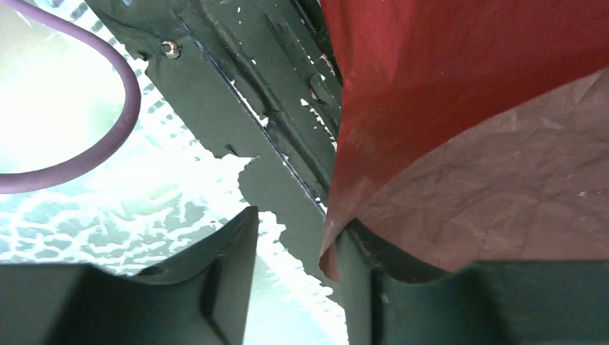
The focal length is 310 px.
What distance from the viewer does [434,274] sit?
0.070 m

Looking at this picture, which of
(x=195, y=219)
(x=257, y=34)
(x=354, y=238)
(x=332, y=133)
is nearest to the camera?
(x=354, y=238)

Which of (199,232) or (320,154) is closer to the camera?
(320,154)

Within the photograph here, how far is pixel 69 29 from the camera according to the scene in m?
0.167

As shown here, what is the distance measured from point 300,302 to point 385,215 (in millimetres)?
133

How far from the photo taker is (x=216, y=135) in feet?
0.687

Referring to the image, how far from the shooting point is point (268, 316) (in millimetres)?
288

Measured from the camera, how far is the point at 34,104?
0.211 m

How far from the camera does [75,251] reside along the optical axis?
0.266 m

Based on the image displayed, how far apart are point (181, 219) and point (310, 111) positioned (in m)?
0.134

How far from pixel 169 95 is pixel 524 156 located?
8.90 inches

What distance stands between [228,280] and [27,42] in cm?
21.4

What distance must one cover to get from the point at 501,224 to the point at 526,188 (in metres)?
0.027

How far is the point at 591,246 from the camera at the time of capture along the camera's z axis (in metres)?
0.170

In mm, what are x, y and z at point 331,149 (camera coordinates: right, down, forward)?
(21, -18, 208)

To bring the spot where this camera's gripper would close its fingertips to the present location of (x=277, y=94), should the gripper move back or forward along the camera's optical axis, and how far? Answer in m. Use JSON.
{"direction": "forward", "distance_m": 0.046}

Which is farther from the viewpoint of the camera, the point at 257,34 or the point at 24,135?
the point at 24,135

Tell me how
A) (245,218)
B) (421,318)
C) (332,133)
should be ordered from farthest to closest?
(332,133), (245,218), (421,318)

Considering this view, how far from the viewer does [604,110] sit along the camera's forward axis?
18.0cm

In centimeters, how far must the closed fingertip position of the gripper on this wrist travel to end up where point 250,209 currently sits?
2.1

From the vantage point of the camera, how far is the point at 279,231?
0.784 feet

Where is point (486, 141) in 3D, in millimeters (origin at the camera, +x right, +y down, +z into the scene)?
(117, -22, 194)

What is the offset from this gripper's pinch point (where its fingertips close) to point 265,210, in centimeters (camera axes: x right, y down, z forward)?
(-2.3, 0.8, 8.2)

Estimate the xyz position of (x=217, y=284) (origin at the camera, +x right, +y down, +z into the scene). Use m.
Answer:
(-0.021, 0.028, 0.080)

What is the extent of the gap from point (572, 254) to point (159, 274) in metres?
0.211

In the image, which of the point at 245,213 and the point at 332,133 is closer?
the point at 245,213

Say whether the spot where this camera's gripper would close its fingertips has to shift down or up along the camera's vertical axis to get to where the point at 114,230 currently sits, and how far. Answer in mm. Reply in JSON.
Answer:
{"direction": "down", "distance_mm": 26}
